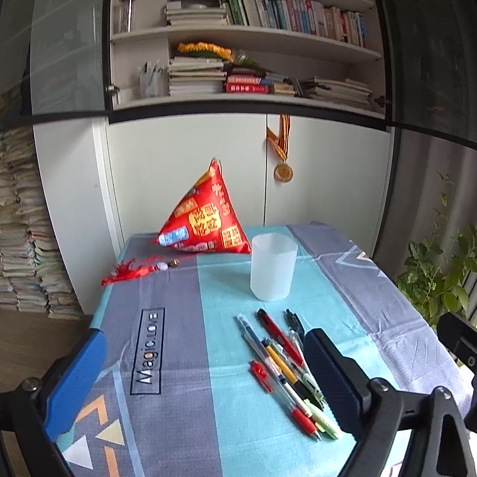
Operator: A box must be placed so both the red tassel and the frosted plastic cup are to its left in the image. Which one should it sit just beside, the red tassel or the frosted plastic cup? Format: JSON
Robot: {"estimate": "the frosted plastic cup"}
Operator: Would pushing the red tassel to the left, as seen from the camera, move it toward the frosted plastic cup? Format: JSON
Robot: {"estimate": "no"}
